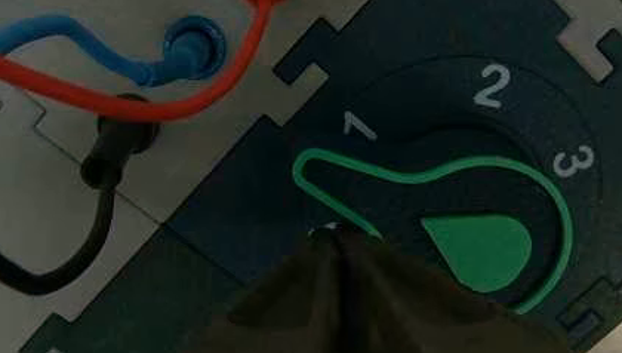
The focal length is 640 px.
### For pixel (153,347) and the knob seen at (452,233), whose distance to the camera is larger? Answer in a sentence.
Pixel (153,347) is further.

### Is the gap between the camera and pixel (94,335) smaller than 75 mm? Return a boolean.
False

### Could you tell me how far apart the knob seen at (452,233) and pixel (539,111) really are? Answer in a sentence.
I'd say 38 mm.

